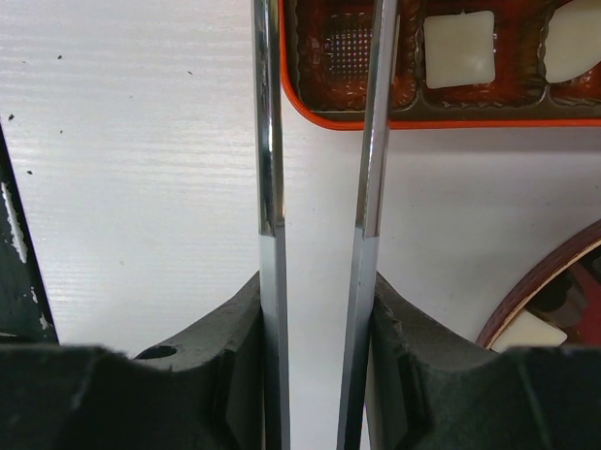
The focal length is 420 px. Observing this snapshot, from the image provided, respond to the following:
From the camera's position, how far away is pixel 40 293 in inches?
10.11

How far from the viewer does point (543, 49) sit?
5.64 inches

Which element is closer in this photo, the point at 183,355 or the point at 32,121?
the point at 183,355

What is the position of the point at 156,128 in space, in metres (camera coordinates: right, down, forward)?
(-0.071, -0.048, 0.212)

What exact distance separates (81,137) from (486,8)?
19.6 centimetres

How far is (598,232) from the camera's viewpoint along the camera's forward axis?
0.182 metres

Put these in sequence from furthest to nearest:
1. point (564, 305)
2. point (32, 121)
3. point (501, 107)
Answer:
point (32, 121) > point (564, 305) > point (501, 107)

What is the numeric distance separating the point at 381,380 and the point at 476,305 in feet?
0.560

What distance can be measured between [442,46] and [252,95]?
0.088 meters

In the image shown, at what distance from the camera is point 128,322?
25.7 cm

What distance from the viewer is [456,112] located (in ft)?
0.471

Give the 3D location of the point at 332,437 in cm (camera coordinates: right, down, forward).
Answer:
(2.1, 13.7, 26.8)

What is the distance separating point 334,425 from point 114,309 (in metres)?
0.153

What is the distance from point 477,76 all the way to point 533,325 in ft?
0.408

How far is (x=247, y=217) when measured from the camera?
222mm

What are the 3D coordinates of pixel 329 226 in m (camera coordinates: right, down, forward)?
(0.015, 0.001, 0.218)

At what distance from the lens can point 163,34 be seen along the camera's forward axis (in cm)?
19.6

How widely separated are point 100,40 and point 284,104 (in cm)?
9.1

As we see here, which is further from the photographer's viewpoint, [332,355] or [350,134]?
[332,355]

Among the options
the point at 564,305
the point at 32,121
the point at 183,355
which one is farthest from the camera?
the point at 32,121

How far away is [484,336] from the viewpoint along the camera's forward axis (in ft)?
0.693

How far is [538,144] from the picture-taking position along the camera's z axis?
189 millimetres

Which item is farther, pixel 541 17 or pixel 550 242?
pixel 550 242
